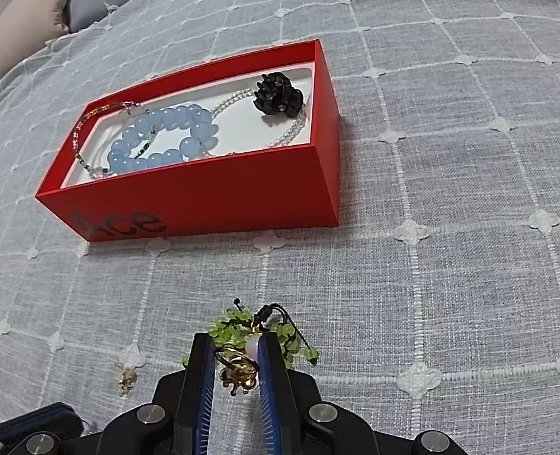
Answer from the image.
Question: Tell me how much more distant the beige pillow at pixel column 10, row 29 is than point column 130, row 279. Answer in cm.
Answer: 41.1

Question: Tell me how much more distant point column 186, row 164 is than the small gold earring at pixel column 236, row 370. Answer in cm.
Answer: 3.0

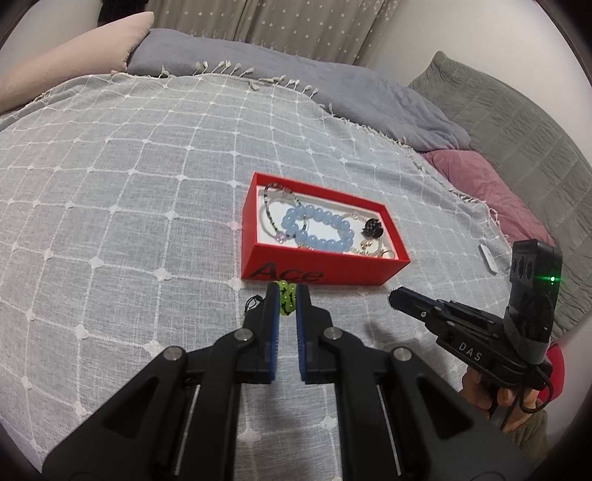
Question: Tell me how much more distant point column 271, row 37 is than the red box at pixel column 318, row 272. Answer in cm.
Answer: 128.4

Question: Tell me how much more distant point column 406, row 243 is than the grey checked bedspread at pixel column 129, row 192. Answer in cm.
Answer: 12.3

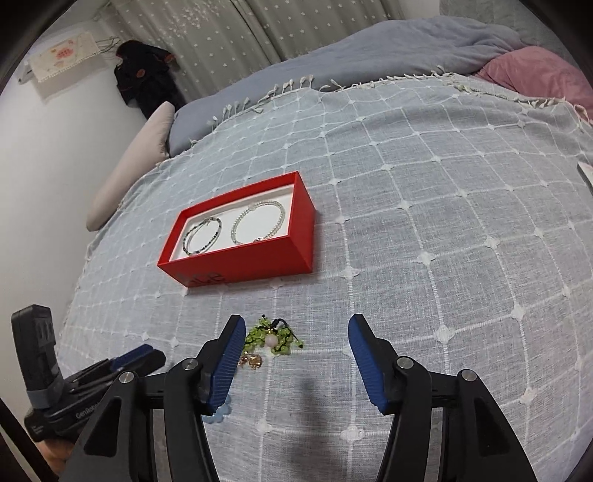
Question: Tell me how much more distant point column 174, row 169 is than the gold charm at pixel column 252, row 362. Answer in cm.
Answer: 41.3

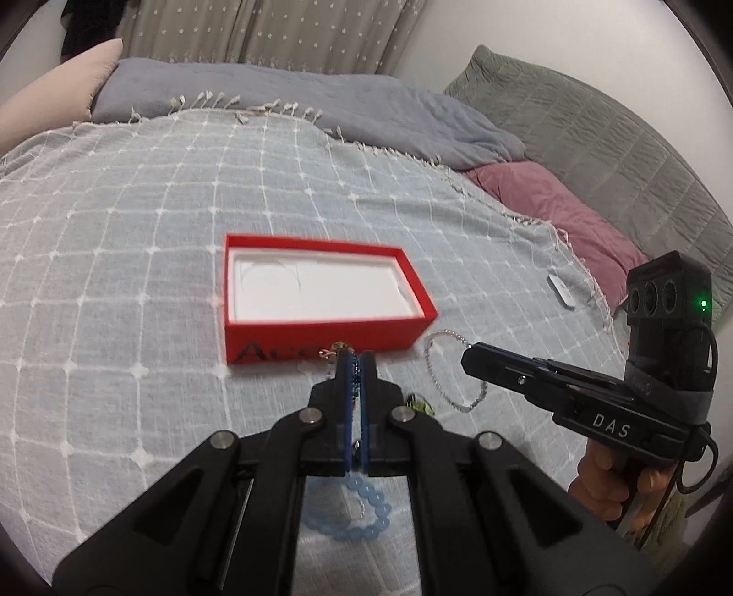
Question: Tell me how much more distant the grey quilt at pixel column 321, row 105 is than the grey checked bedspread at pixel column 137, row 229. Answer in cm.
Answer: 40.0

